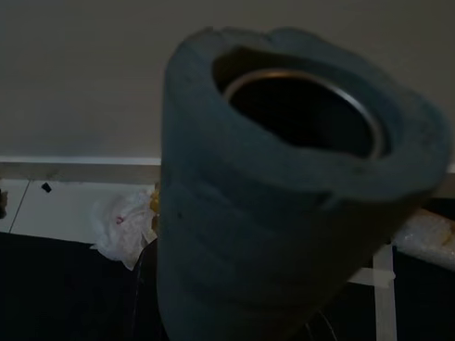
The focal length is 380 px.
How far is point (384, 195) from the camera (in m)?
0.045
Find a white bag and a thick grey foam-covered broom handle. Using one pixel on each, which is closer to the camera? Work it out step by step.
White bag: at (122, 221), depth ≈ 68.0 cm
Thick grey foam-covered broom handle: at (271, 221), depth ≈ 4.8 cm
Comparison: 4.8 < 68.0
Closer: thick grey foam-covered broom handle
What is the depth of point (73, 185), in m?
0.815
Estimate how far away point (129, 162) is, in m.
0.701
